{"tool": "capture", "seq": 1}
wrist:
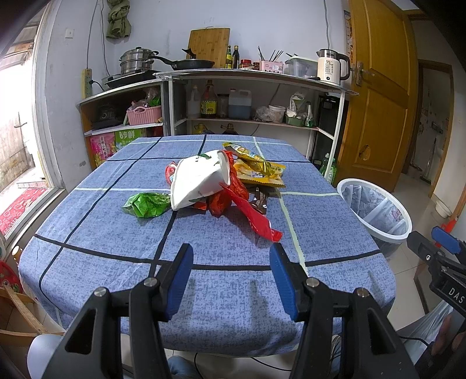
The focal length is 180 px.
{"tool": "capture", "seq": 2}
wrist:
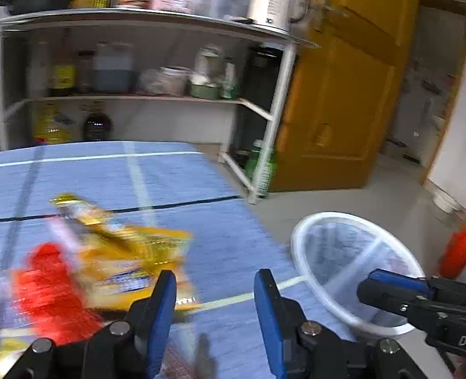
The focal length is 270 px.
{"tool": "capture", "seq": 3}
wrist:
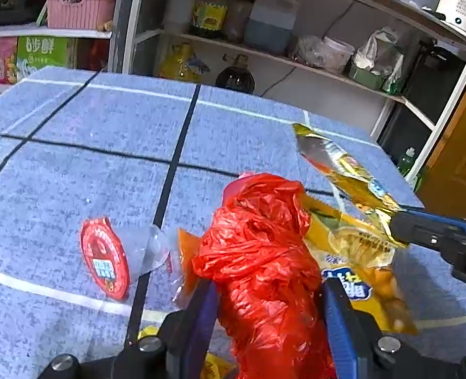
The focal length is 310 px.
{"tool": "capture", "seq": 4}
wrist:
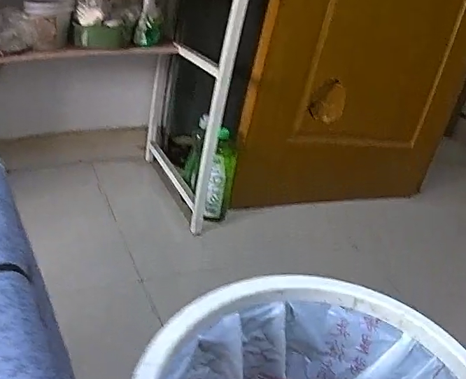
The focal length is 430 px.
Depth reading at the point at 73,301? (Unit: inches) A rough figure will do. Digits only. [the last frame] 30
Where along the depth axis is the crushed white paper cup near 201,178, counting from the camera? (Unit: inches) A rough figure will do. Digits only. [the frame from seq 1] 9
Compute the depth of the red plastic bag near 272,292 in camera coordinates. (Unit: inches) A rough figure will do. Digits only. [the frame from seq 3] 4
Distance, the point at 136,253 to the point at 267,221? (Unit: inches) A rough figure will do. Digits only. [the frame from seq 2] 36
